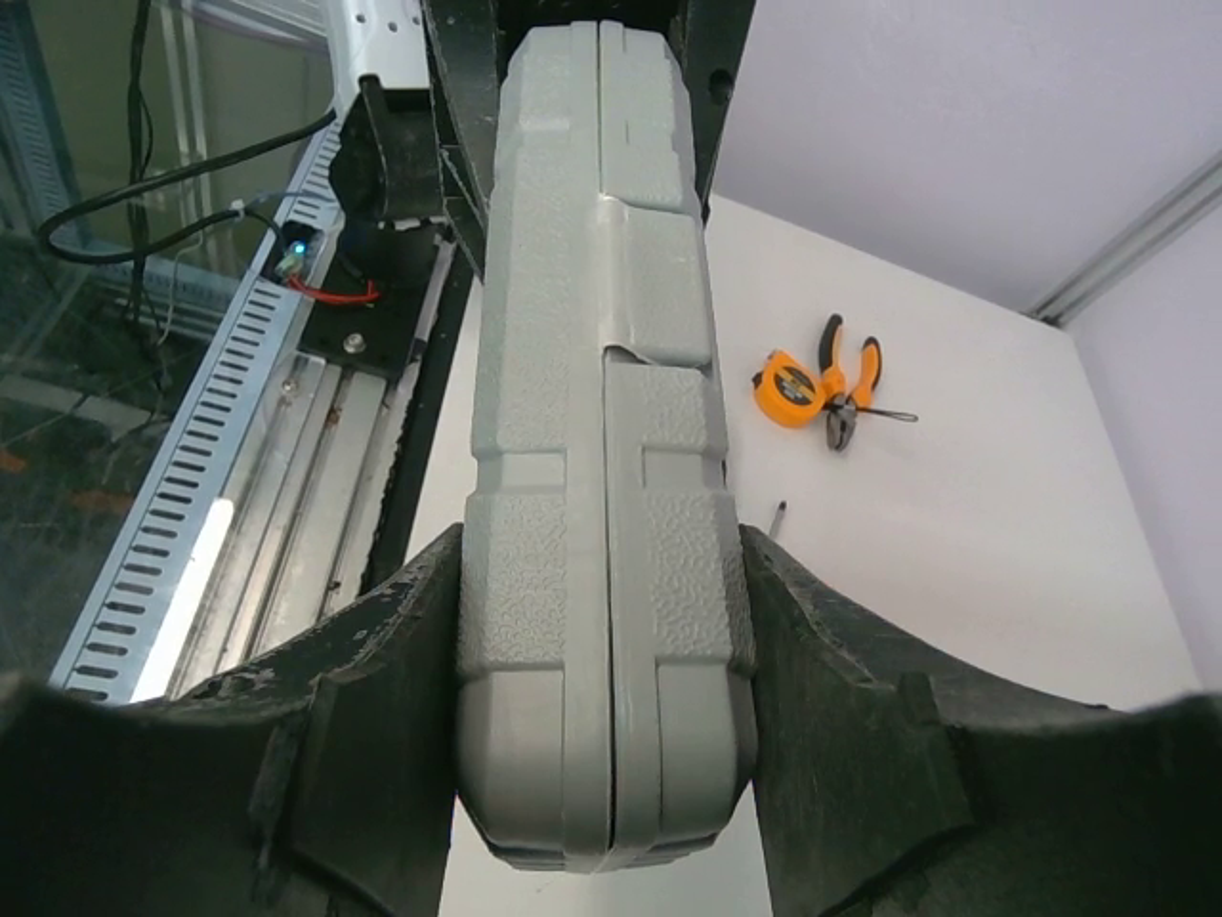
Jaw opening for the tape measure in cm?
5.8 centimeters
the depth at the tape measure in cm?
62.5 centimeters
